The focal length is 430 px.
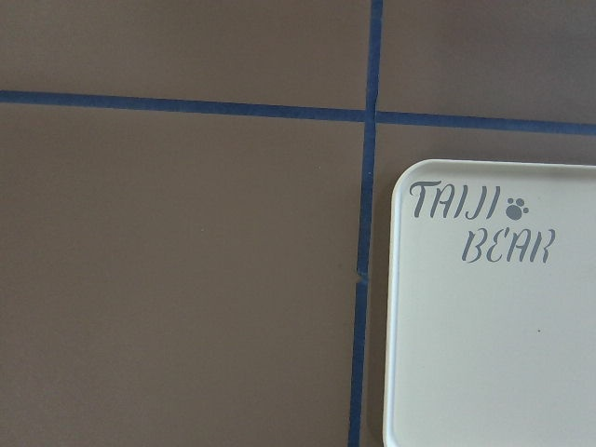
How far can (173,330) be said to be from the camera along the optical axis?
36.4 cm

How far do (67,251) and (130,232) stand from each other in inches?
2.14

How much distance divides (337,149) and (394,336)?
0.541 ft

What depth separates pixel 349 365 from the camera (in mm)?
371

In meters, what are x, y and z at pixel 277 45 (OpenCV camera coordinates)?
(-0.018, -0.149, 0.357)

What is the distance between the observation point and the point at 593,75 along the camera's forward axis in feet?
1.213

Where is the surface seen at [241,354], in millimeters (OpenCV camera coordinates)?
(-48, 109, 367)

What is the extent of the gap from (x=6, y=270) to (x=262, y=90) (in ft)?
0.844

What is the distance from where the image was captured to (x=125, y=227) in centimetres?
35.8

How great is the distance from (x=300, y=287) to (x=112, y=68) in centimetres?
23.7

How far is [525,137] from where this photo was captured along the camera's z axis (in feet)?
1.212

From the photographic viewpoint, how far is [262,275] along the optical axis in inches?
14.37

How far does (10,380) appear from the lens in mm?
360

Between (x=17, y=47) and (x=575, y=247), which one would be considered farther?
(x=575, y=247)

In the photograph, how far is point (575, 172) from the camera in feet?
1.211

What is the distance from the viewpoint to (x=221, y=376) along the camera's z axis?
1.205 feet

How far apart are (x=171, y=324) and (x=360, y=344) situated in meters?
0.161

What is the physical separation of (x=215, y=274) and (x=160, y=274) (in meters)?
0.045

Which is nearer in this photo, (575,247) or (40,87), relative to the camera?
(40,87)

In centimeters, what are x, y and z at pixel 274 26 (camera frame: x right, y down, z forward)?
(-2.0, -16.4, 35.6)
